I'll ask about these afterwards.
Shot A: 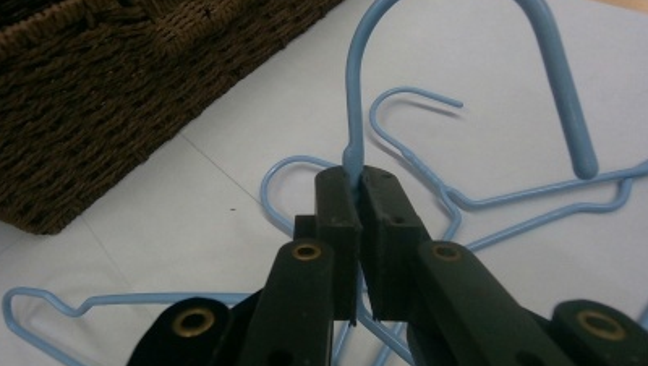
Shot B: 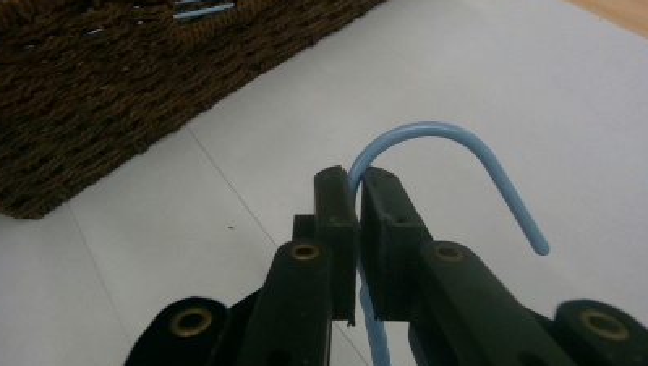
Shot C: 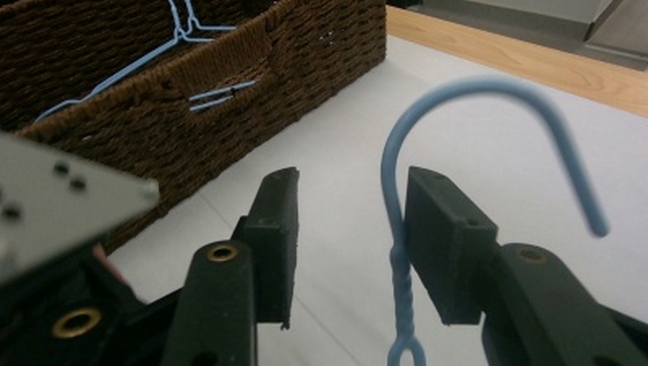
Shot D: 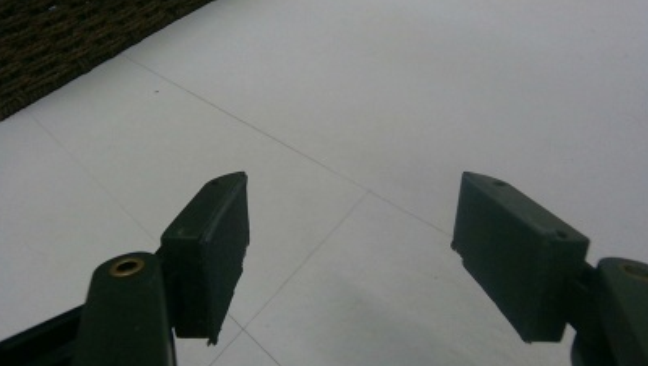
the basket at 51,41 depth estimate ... 28.2 centimetres
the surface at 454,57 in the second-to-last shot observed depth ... 38.0 centimetres
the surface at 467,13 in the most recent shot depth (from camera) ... 29.3 centimetres
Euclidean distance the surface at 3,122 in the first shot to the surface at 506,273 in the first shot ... 28.2 centimetres
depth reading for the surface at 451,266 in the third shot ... 7.6 centimetres
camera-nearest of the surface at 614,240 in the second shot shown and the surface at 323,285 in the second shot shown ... The surface at 323,285 in the second shot shown
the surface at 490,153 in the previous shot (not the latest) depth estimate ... 28.8 centimetres
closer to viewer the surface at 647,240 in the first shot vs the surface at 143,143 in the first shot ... The surface at 647,240 in the first shot
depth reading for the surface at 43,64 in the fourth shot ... 28.3 centimetres
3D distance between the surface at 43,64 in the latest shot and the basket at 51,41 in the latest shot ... 2.0 centimetres
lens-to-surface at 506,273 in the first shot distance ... 18.7 centimetres
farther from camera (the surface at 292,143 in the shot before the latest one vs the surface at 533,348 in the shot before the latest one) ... The surface at 292,143 in the shot before the latest one
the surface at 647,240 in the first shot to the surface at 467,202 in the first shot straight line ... 8.9 centimetres
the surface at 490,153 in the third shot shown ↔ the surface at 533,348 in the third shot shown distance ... 26.1 centimetres
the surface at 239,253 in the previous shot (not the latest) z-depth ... 7.1 centimetres
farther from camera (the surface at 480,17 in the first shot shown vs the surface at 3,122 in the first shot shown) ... The surface at 480,17 in the first shot shown
